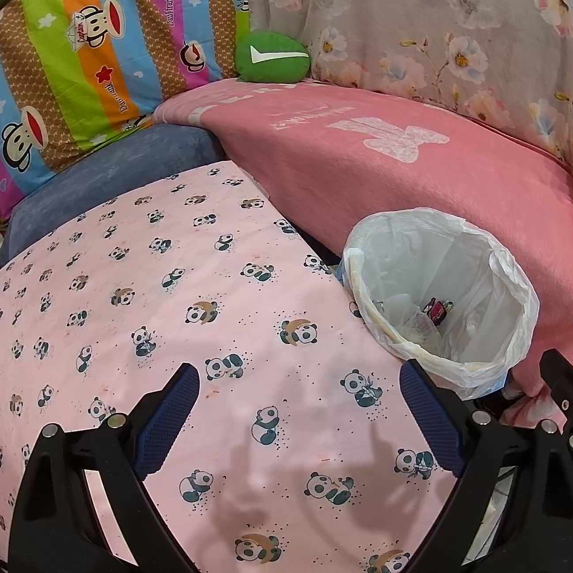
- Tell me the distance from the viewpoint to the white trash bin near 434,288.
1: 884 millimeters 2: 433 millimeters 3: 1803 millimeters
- 2
